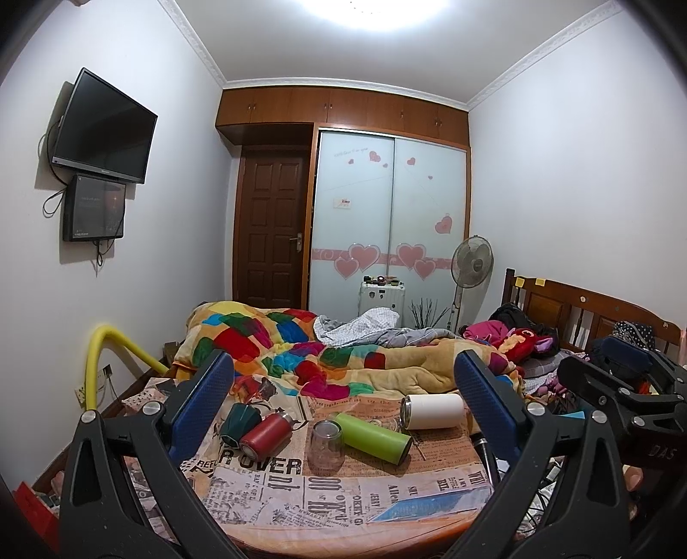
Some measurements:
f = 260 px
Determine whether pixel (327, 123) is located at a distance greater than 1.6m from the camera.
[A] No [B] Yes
B
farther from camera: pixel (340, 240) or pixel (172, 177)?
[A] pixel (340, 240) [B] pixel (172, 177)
A
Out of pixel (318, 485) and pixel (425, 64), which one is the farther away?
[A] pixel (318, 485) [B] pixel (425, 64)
B
